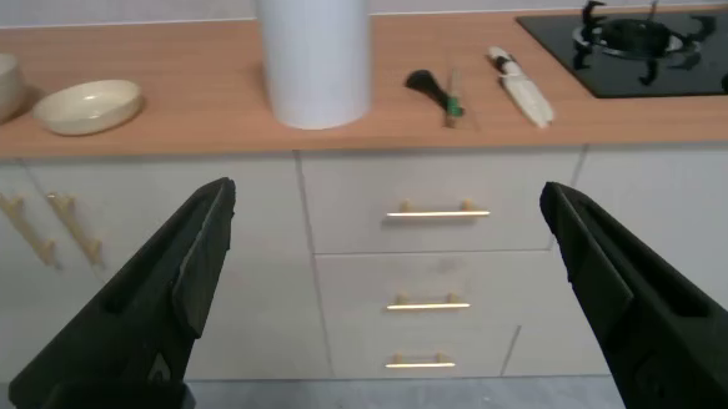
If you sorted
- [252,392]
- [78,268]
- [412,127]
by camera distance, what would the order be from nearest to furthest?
[412,127], [78,268], [252,392]

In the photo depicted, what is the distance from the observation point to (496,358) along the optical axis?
34.95 inches

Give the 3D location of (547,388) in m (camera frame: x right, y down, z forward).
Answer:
(0.435, 0.437, 0.970)

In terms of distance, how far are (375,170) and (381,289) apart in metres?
0.263

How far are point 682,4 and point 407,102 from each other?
0.786m

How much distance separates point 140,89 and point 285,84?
27.4 centimetres

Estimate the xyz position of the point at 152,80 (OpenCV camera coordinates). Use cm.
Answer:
(-32.2, -19.0, 61.8)

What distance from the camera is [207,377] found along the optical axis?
97.7cm

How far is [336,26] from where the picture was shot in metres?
0.431

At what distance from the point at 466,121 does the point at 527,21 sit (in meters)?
0.446

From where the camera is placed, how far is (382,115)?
0.522 metres

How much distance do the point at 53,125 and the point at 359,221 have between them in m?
0.403

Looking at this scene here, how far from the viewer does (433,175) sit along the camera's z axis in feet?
1.765

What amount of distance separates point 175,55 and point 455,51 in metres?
0.484

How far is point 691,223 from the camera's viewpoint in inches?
23.71

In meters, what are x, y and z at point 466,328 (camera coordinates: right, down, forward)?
(0.200, 0.243, 0.800)

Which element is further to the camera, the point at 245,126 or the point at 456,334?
the point at 456,334

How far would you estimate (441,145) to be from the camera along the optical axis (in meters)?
0.492

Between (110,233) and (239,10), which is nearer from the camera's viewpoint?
(110,233)

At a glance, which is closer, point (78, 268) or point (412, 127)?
point (412, 127)

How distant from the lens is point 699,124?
49.8cm

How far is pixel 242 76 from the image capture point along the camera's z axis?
62.1 cm

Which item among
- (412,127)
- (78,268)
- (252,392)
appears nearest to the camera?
(412,127)
